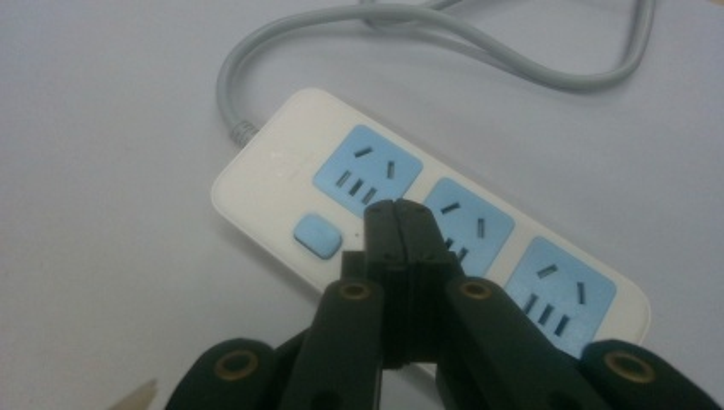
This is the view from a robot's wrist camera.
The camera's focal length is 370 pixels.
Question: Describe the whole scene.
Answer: A white power strip with three light blue socket panels and a blue button lies diagonally on a plain, pale surface. Its grey cord curves across the top of the view. A black gripper with its jaws together reaches in from the bottom, covering part of the strip.

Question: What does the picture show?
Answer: A black robotic gripper is in front of a white power strip with blue sockets, lying on a pale surface.

Question: closest to cam between the spot at column 564, row 178 and the white power strip located at column 467, row 226? Return JSON.
Answer: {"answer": "white power strip located at column 467, row 226"}

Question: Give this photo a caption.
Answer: Gripper over a power strip

